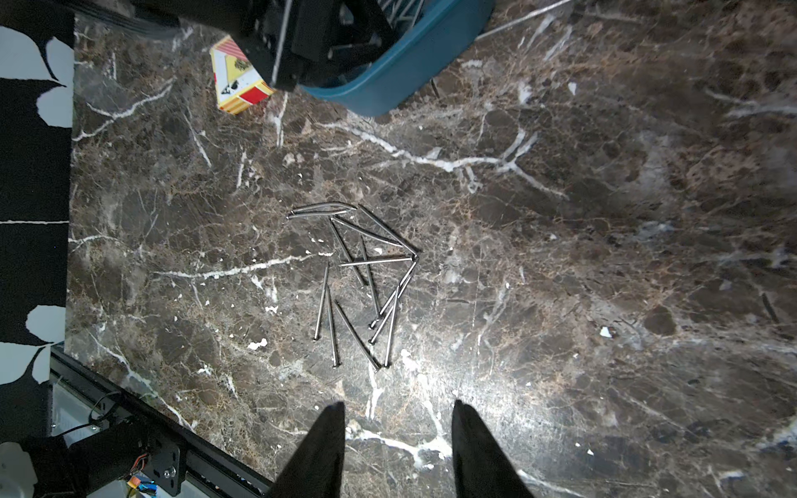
Prompt: Give the horizontal offset in the image from the fingertips to the small red-and-white card box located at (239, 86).
Response: 6.5 inches left

Prompt: How much further along its pointing direction must the tool tip go to reach the level of the small red-and-white card box?
Response: 10.6 inches

Prompt: Along the hand's up/down axis, how far is the small red-and-white card box from the gripper's pointing line?
Response: 4.2 inches up

